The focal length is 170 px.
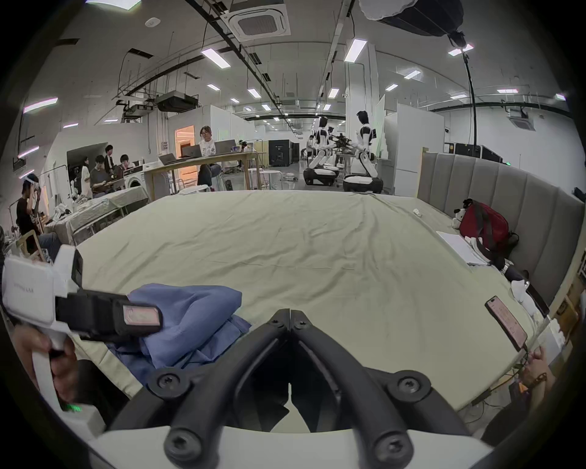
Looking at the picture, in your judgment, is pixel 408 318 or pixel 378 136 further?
pixel 378 136

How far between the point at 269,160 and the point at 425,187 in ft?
25.555

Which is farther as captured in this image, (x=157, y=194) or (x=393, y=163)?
(x=393, y=163)

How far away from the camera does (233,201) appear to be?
886 mm

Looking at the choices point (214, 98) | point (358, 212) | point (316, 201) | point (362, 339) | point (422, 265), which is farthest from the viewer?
point (214, 98)

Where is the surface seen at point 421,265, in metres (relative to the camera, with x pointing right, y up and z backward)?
(0.336, -0.081, -0.369)

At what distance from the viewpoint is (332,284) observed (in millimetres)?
335

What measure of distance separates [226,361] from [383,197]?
115.9 cm

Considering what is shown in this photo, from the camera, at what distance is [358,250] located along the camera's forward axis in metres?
0.446

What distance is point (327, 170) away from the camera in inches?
142.31

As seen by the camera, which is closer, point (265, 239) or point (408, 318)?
point (408, 318)

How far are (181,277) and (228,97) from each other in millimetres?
9688

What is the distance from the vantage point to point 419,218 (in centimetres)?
64.5

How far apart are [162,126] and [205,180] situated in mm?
6068

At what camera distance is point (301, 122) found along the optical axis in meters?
7.367

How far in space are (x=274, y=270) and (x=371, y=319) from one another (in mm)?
223

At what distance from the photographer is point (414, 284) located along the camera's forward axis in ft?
1.032

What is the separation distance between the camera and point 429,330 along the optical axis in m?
0.210

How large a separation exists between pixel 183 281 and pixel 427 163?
1371mm

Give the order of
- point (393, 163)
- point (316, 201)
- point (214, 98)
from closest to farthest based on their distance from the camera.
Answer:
point (316, 201)
point (393, 163)
point (214, 98)

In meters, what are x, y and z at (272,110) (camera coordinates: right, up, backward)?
(-1.044, 6.225, -7.261)

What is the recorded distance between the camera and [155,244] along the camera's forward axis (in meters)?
0.468

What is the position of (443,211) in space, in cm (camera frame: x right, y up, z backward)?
(86.6, 13.2, -74.9)
